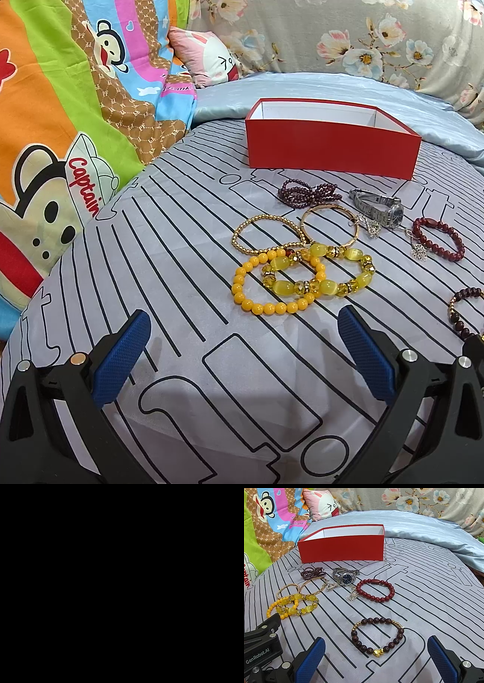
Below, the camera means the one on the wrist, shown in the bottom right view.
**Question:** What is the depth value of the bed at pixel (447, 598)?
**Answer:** around 18.8 cm

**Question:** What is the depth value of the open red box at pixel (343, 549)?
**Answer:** around 29.7 cm

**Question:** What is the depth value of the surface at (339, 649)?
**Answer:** around 13.2 cm

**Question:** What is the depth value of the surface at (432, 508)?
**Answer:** around 93.9 cm

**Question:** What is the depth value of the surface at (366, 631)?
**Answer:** around 15.3 cm

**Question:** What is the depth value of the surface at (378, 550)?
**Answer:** around 29.0 cm

